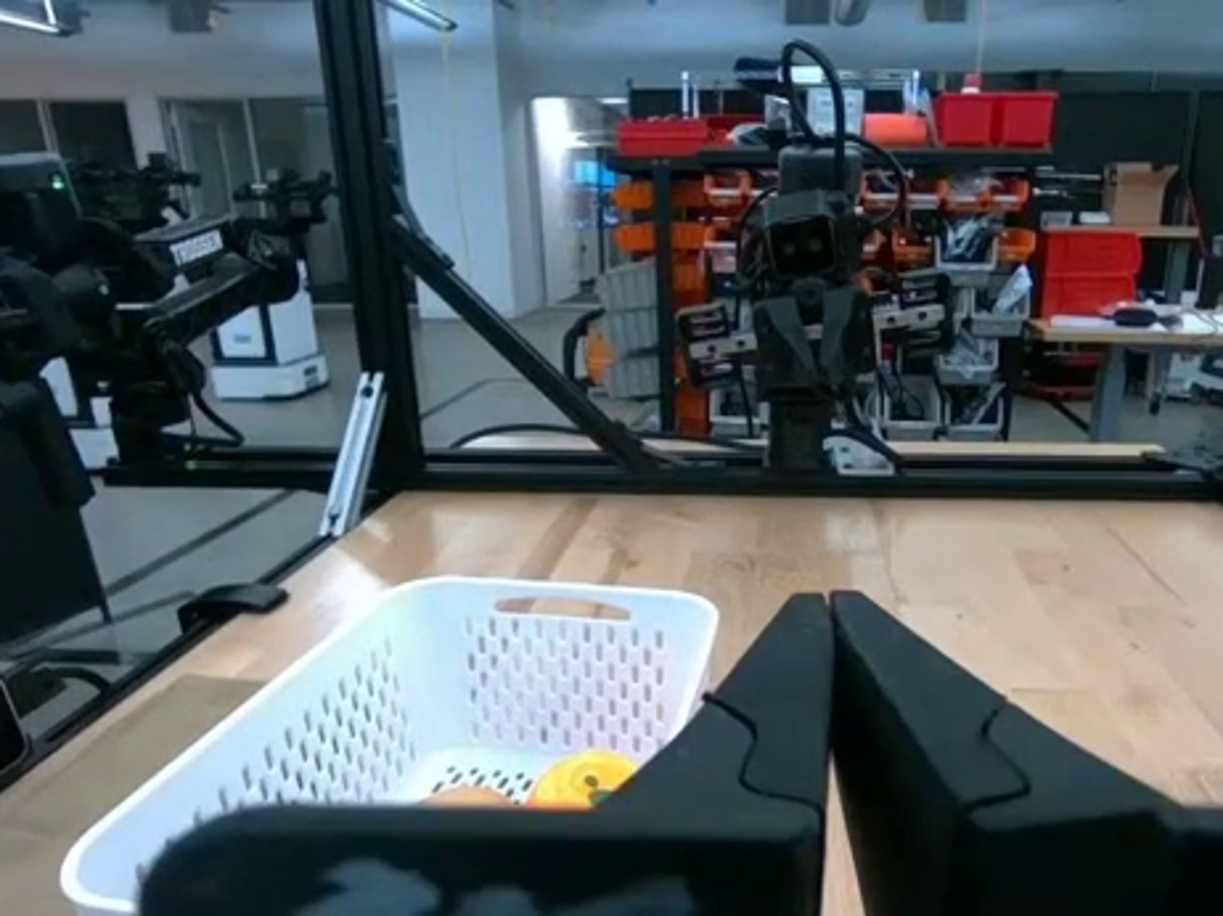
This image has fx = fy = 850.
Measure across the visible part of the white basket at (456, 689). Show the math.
Actual size ≈ 21.4 cm
Opposite edges: (80, 840), (709, 601)
Apparent size = √((709 - 80)² + (840 - 601)²) = 673 px
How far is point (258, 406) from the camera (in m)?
3.589
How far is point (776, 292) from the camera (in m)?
0.569
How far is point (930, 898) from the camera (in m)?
0.064
